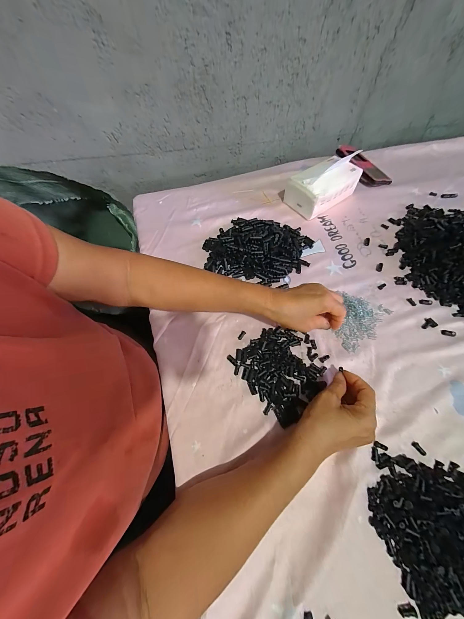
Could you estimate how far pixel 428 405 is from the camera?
13.51 inches

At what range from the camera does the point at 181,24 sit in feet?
1.685

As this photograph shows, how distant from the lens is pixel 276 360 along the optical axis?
36.7 centimetres

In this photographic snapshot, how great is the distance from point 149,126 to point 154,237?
423mm

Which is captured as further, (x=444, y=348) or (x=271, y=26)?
(x=271, y=26)

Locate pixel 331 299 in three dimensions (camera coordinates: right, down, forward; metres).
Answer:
(0.144, -0.015, 0.325)

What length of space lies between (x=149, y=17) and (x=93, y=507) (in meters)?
0.872

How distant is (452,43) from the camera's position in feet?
2.153

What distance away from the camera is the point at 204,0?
503 millimetres

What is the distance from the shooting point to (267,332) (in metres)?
0.395

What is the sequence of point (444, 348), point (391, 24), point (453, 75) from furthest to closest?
point (453, 75)
point (391, 24)
point (444, 348)

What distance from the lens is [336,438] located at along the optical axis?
267 millimetres

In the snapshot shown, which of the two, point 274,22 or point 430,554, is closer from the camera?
point 430,554

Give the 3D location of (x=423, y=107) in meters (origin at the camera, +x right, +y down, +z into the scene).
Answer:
(0.670, -0.706, 0.787)

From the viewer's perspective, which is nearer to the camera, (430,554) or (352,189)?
(430,554)

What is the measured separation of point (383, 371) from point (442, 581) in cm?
23.0

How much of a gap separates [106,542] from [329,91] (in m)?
1.105

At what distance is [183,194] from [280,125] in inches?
18.52

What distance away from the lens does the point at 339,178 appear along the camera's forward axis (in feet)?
1.609

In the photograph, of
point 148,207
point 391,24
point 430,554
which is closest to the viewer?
point 430,554

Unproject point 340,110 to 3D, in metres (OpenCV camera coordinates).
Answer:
(0.365, -0.666, 0.754)

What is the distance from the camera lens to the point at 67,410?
20.5 centimetres

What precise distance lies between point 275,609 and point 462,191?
2.962 ft
